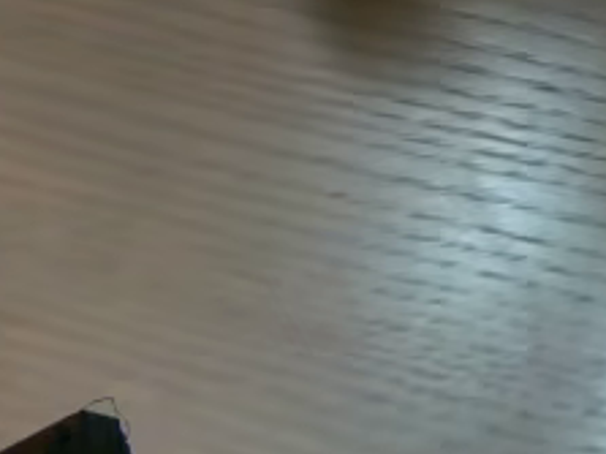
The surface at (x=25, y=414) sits 0.206 m from the camera.
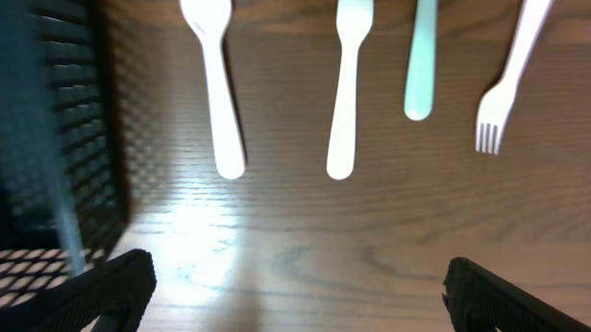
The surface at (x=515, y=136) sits 0.261 m from the camera.
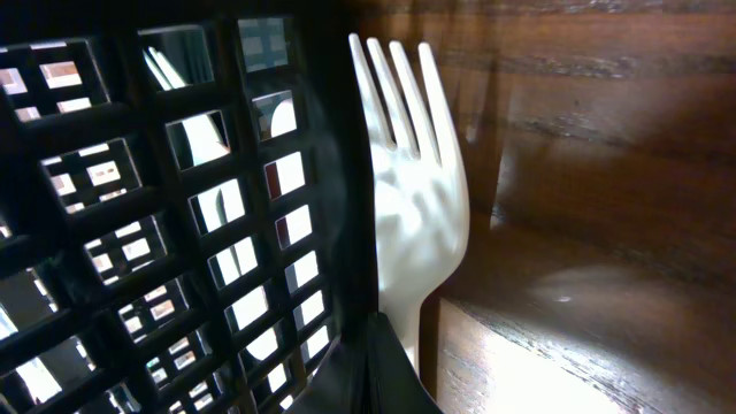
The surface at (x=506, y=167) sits 0.067 m from the camera.
